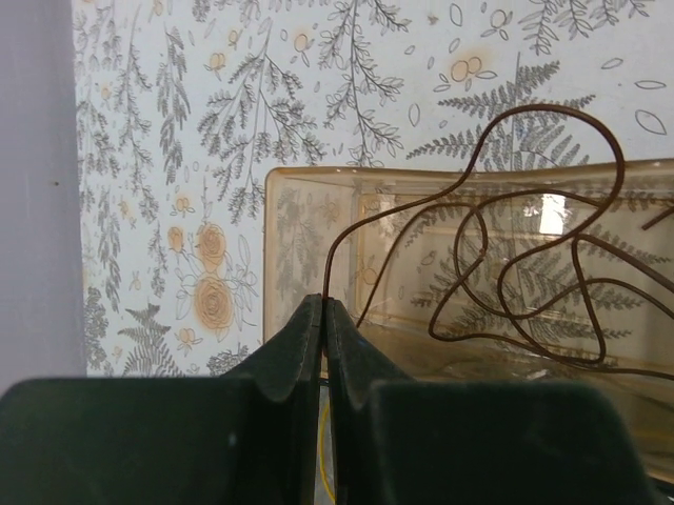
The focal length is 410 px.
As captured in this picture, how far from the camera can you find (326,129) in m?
0.225

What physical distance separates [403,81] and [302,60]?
64 mm

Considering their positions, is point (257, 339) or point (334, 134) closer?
point (334, 134)

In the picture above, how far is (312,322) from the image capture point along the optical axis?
0.369 ft

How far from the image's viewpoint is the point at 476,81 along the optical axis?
0.592ft

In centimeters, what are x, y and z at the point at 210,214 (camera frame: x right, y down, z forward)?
(-8.1, -2.9, 28.3)

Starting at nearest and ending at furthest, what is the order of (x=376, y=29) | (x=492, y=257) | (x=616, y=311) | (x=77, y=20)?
1. (x=616, y=311)
2. (x=492, y=257)
3. (x=376, y=29)
4. (x=77, y=20)

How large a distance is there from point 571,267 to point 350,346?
0.119m

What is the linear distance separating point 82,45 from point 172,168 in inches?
6.31

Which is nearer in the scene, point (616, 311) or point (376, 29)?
point (616, 311)

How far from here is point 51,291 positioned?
382 millimetres

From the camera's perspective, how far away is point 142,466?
0.030m

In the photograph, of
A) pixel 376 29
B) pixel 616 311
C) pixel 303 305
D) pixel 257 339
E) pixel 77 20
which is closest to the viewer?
pixel 303 305

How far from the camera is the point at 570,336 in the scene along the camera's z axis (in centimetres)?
16.9

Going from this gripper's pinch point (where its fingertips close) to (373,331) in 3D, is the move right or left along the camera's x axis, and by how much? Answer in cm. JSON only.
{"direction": "right", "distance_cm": 2.5}

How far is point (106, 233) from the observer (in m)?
0.356

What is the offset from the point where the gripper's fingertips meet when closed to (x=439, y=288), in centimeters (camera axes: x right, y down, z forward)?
(5.5, -0.2, 4.9)

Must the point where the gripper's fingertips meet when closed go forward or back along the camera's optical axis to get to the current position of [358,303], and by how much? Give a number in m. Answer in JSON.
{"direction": "forward", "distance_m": 0.074}

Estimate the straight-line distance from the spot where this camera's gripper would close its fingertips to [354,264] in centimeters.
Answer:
7.6

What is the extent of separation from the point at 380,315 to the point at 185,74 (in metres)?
0.211

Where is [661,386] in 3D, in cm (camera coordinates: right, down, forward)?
(12.5, 4.9, 15.3)

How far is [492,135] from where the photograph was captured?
17.9 cm

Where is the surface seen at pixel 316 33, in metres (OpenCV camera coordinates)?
(-0.007, -0.121, 0.222)

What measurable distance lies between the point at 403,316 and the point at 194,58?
0.219 m

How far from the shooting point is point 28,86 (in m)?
0.352

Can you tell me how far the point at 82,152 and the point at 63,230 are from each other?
3.08 inches

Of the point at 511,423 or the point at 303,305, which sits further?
the point at 303,305
